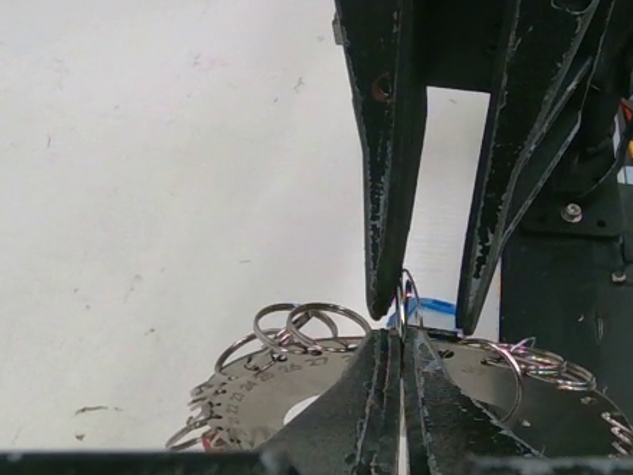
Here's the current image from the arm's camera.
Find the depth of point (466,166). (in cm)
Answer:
Approximately 44.5 centimetres.
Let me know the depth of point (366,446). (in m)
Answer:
0.079 metres, roughly.
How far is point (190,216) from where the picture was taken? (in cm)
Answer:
Maybe 44.7 centimetres.
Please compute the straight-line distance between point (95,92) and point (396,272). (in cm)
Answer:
44.3 centimetres or so.
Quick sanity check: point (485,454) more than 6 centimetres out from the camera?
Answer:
Yes
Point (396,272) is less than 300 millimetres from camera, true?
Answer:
Yes
